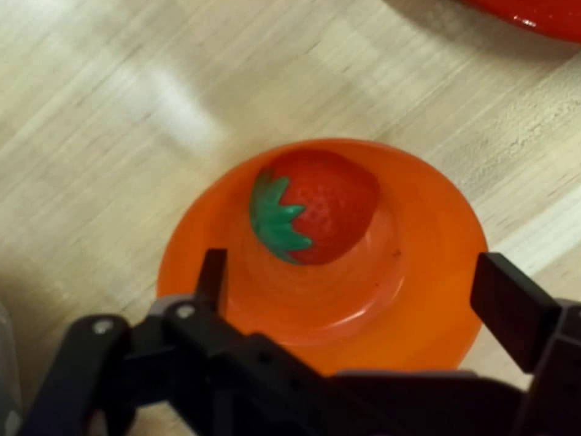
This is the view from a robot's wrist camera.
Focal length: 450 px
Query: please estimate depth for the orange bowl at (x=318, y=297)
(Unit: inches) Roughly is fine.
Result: Somewhere near 8 in.
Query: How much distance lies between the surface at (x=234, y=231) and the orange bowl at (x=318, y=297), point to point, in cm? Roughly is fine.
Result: Straight line: 5 cm.
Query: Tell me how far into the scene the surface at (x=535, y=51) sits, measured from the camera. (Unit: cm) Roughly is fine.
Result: Estimated at 18 cm.
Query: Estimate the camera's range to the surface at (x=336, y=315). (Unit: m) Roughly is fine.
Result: Looks like 0.21 m.
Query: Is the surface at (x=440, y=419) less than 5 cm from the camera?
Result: no
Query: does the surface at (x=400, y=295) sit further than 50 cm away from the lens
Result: no
